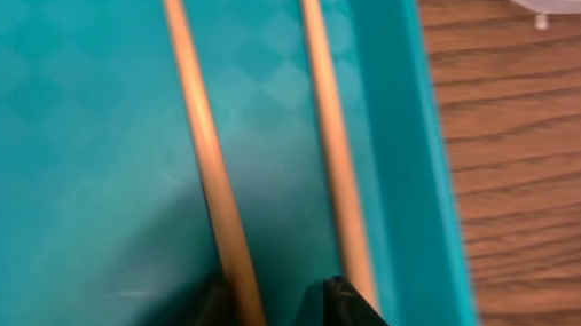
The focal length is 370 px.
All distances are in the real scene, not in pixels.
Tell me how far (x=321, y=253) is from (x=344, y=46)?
6.6cm

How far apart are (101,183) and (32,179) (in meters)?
0.017

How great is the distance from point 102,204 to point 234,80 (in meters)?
0.051

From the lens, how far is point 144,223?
0.326 ft

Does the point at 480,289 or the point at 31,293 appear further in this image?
the point at 480,289

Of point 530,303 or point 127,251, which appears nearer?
point 127,251

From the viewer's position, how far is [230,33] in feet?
0.373

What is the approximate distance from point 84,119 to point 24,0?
0.130 ft

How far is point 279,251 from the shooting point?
0.344 feet

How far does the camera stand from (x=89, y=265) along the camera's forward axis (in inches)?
3.72

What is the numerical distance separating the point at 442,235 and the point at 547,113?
71 millimetres

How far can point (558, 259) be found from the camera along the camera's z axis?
124 millimetres

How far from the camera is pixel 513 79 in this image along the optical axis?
134 mm

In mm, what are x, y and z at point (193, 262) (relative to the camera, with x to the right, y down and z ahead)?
(-26, 27, 100)

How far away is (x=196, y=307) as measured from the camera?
72 mm

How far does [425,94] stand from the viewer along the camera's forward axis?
0.107 metres

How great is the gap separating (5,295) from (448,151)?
0.435ft

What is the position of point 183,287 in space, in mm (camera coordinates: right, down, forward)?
(-28, 33, 98)

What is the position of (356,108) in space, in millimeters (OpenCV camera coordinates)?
(21, -17, 118)

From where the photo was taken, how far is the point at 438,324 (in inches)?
3.95

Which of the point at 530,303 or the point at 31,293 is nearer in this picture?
the point at 31,293
